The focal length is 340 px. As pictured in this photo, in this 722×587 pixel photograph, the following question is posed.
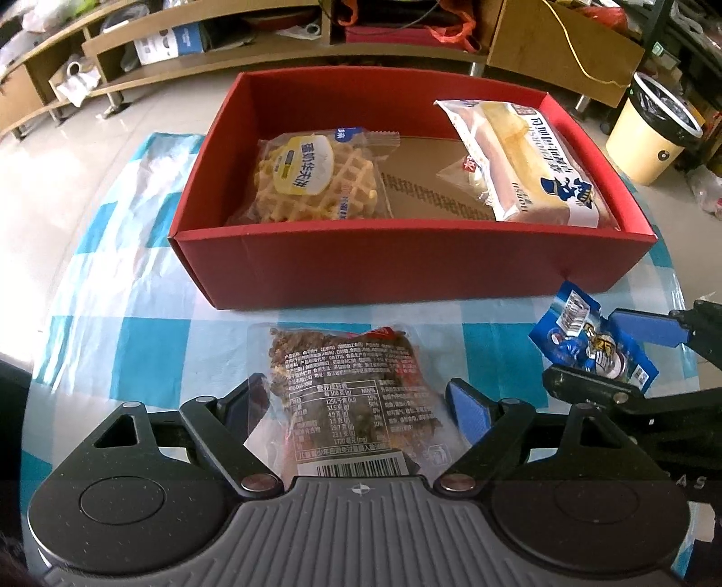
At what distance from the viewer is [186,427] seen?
0.263 ft

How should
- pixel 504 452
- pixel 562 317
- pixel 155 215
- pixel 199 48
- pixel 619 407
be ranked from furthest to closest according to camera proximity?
pixel 199 48 → pixel 155 215 → pixel 562 317 → pixel 619 407 → pixel 504 452

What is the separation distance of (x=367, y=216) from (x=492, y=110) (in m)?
0.129

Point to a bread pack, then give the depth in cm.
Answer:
[528, 167], 18.1 cm

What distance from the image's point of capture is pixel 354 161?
0.649 ft

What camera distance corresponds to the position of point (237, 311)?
0.194 m

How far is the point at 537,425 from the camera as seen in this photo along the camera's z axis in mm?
83

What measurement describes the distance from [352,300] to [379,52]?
77.9 cm

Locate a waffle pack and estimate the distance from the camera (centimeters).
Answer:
(312, 176), 18.8 centimeters

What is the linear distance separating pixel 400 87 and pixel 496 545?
0.976ft

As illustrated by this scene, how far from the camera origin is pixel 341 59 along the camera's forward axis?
0.752 meters

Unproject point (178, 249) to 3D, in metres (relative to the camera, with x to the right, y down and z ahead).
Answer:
(-0.085, -0.026, 0.139)

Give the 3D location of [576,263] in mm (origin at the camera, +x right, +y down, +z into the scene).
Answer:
(129, -25, 173)

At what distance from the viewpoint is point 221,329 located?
0.189 meters

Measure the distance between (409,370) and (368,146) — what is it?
15.2cm

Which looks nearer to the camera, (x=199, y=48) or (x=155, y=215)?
(x=155, y=215)

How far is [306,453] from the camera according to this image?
0.112 meters

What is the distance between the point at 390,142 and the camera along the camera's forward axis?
0.215m

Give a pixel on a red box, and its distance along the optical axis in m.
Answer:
[406,271], 0.170 m

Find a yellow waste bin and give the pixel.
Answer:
(654, 136)

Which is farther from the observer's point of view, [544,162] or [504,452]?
[544,162]
